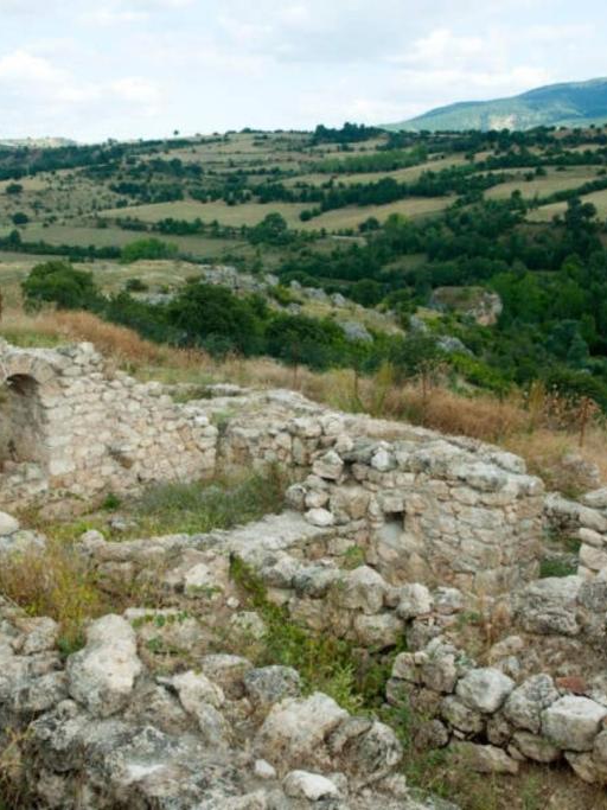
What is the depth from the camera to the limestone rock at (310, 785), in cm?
298.0
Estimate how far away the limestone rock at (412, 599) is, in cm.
467.2
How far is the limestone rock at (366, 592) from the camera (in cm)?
481.6
